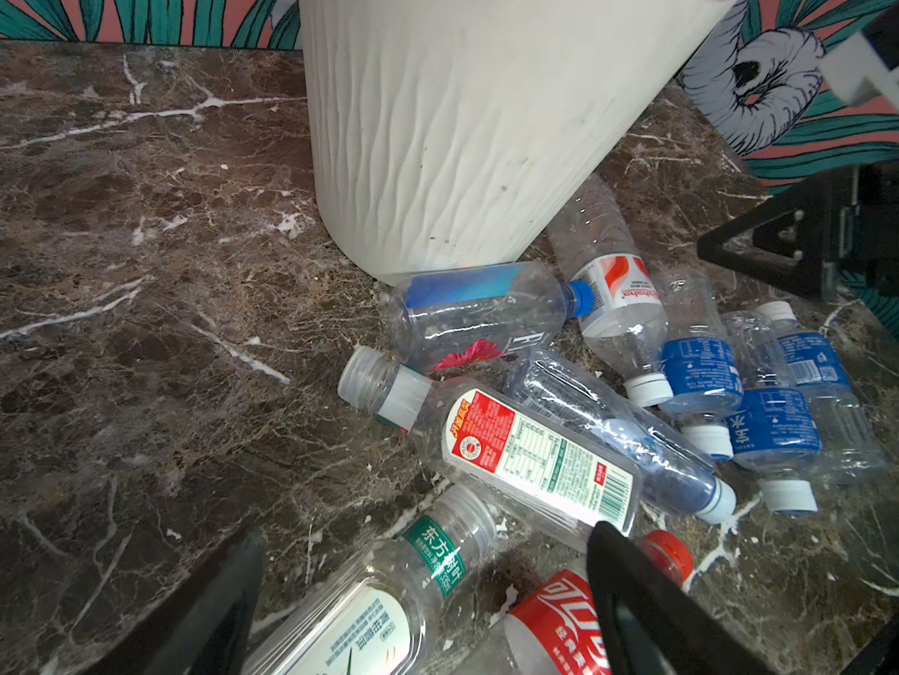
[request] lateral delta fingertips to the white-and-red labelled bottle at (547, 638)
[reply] Right by 69 mm.
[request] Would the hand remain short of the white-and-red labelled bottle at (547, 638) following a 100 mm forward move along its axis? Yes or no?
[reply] No.
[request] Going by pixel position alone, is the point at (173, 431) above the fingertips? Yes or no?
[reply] Yes.
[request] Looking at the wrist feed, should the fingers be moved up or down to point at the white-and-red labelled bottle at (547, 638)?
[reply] Down.
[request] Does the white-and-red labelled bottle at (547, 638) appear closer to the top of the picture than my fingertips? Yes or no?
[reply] No.
